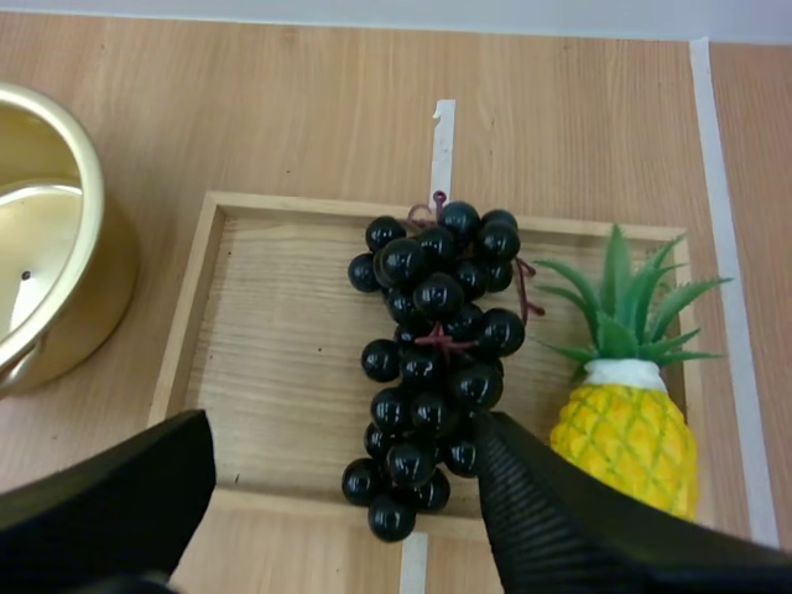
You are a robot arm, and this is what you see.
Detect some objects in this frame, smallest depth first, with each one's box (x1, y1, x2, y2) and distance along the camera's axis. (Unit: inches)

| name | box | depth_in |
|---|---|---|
| yellow toy pineapple | [537, 225, 725, 520] | 7.2 |
| gold metal pot | [0, 83, 137, 397] | 8.0 |
| black grape bunch | [342, 193, 543, 542] | 8.2 |
| wooden tray | [150, 193, 707, 538] | 10.2 |

